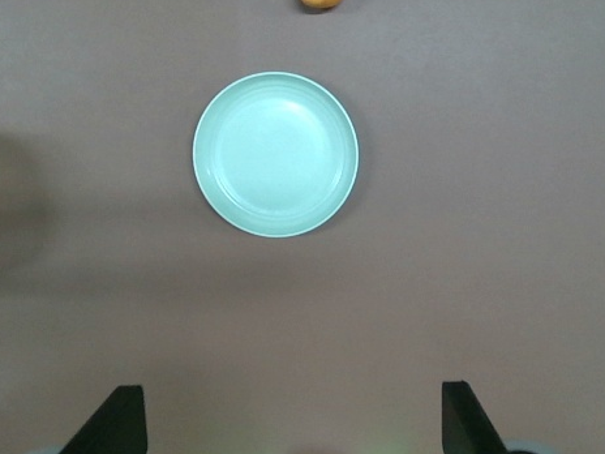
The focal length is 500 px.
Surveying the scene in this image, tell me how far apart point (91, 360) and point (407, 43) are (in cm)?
58.2

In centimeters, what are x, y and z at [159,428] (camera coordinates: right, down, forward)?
(-19.7, 27.9, 71.9)

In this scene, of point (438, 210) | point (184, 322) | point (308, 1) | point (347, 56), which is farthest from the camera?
point (184, 322)

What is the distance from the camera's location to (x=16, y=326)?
2.268ft

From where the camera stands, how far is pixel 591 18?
1.868ft

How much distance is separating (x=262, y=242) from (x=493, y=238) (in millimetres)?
297

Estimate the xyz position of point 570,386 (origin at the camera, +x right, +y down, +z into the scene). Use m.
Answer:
(0.372, 0.222, 0.682)

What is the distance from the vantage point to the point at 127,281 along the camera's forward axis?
0.670m

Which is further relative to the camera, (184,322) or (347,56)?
(184,322)

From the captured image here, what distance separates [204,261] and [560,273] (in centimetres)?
46.6

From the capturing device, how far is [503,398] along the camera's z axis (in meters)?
0.689

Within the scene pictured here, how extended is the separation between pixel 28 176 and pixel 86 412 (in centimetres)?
33.1

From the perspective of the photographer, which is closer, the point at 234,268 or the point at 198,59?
the point at 198,59

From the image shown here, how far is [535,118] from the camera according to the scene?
0.600m

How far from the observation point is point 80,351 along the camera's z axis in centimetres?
69.6

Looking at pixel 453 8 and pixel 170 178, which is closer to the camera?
pixel 453 8

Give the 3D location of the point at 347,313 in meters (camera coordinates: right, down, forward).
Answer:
(0.060, 0.114, 0.668)

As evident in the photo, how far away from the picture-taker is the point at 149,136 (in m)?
0.625

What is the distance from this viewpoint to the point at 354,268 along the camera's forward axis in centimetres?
65.3

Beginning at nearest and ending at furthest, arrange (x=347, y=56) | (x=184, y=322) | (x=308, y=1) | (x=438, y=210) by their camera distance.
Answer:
(x=308, y=1), (x=347, y=56), (x=438, y=210), (x=184, y=322)

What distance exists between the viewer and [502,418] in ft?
2.284

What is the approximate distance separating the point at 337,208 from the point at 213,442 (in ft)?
1.249

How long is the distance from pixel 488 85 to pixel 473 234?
18.7cm
